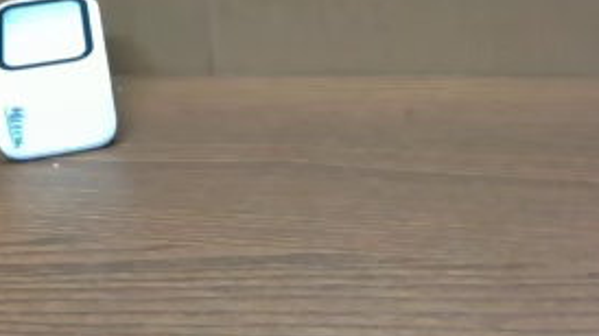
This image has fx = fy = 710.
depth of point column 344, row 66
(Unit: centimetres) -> Around 62.1 cm
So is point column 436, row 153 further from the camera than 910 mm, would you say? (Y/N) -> N
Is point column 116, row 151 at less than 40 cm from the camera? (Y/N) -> N
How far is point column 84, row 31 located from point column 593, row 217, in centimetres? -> Around 37.3 cm
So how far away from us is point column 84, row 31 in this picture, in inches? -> Around 20.8 in
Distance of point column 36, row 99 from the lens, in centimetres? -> Around 48.9 cm
